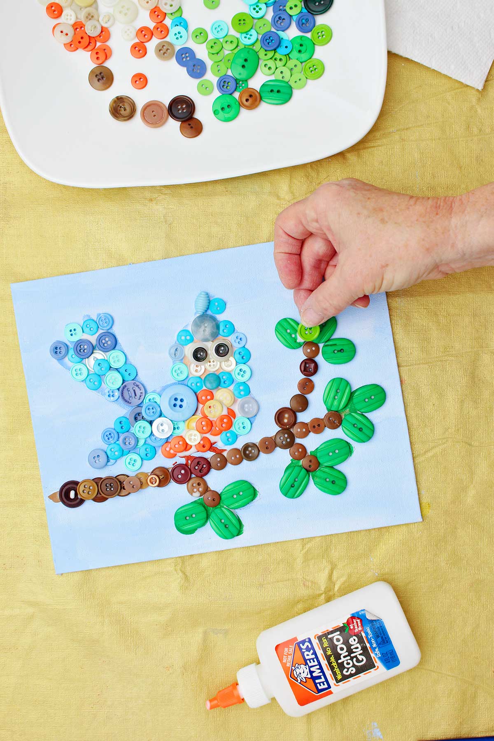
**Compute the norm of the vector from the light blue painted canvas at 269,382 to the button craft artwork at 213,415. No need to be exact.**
approx. 5 cm

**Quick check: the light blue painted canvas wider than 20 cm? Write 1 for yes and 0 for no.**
1

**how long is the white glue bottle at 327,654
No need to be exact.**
approx. 14 cm

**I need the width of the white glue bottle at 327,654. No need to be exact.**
approx. 6 cm

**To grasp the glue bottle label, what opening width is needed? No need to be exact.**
approx. 4 cm

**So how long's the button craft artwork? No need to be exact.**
approx. 23 cm

